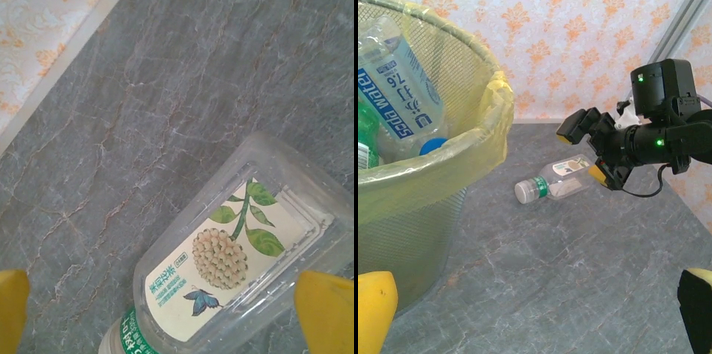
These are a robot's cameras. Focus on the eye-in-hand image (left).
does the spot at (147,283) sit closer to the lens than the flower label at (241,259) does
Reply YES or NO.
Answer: NO
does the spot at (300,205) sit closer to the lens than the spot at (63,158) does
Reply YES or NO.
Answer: YES
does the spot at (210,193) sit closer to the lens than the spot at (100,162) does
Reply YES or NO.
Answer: YES
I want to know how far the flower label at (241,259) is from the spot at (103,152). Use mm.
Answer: 153 mm
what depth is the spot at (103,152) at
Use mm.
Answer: 226 mm
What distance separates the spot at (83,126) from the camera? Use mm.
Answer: 238 mm
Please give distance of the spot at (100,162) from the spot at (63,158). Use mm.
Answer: 44 mm
